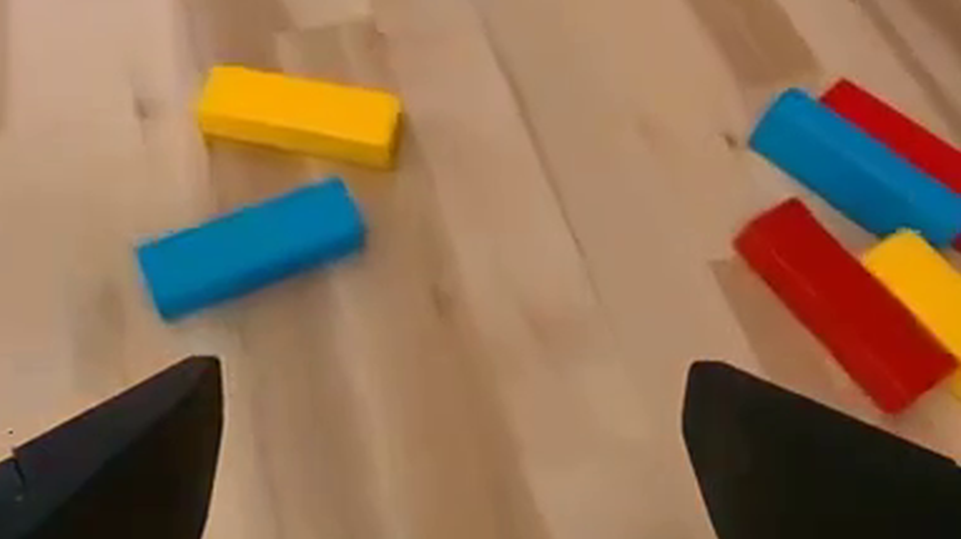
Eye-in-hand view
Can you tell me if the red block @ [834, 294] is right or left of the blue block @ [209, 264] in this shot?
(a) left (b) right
b
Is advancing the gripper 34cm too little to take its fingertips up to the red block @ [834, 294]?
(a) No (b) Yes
a
